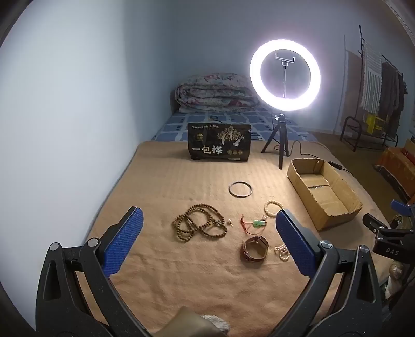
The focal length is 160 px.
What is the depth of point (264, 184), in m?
0.496
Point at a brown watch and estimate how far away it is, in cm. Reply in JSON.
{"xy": [255, 249], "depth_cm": 30.7}
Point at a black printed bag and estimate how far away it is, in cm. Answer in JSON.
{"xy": [219, 142], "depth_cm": 59.2}
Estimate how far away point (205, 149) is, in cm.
60.6
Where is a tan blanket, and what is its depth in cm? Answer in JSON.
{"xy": [166, 181], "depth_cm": 51.2}
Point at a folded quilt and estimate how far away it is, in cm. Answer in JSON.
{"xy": [215, 93], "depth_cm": 121.4}
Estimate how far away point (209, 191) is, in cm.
47.7
